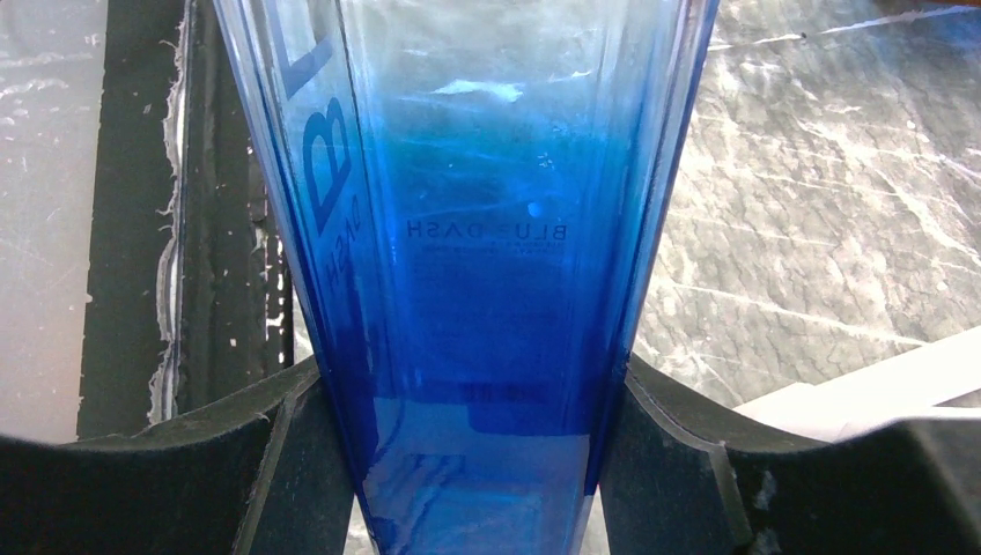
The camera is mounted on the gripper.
How far are the tips of the gripper jaws from the blue container @ column 467, row 124?
91mm.
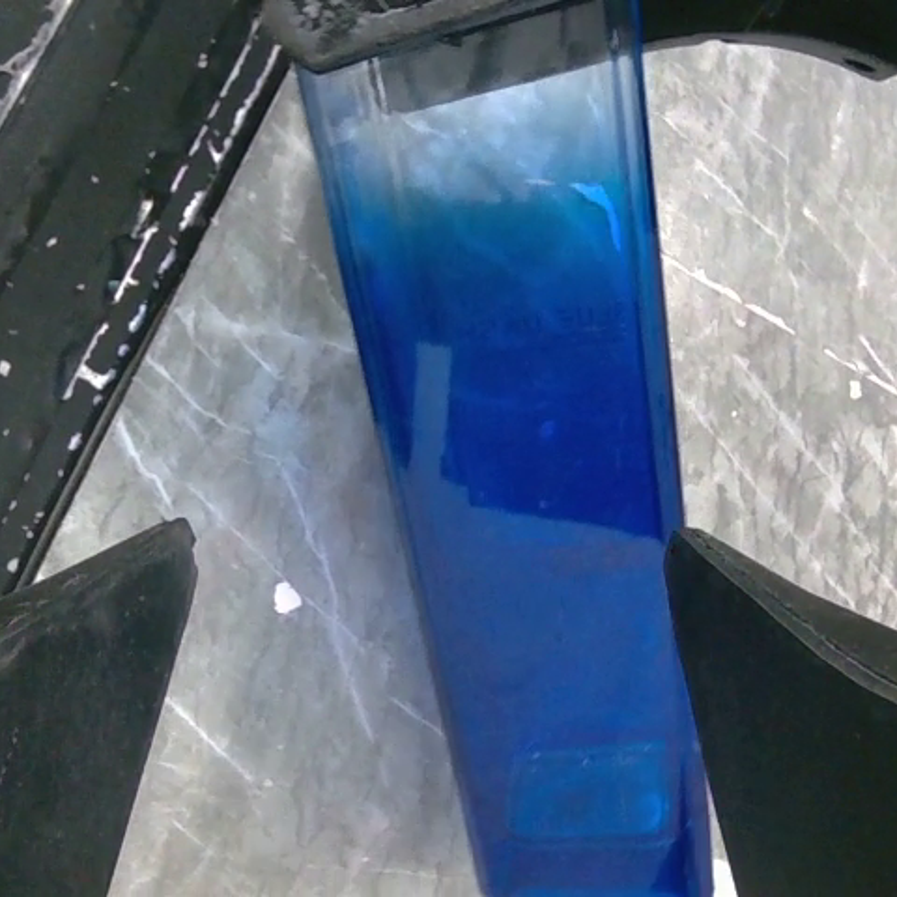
How far are the tips of the gripper jaws from the blue container @ column 483, row 157?
70mm.
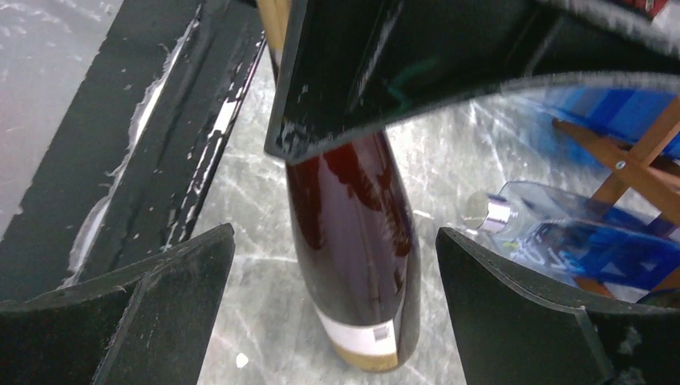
How far are the tips of the gripper jaws from the bottle @ column 355, row 238?
25mm.
